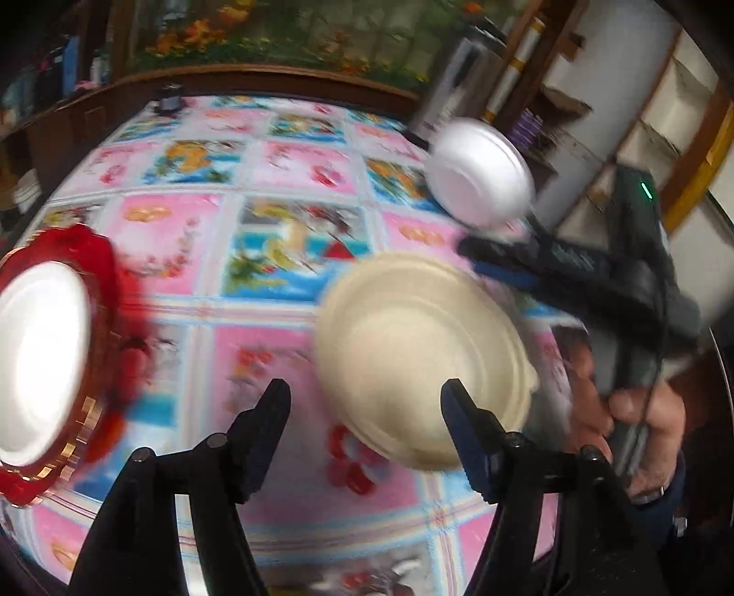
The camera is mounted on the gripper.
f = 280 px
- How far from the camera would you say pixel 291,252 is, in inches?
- Approximately 9 inches
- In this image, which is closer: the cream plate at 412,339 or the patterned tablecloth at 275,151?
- The cream plate
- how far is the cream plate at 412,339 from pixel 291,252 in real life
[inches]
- Approximately 5 inches
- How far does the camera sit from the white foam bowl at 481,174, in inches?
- Approximately 10 inches
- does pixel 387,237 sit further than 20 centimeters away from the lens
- Yes
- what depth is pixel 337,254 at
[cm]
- Approximately 25 centimeters
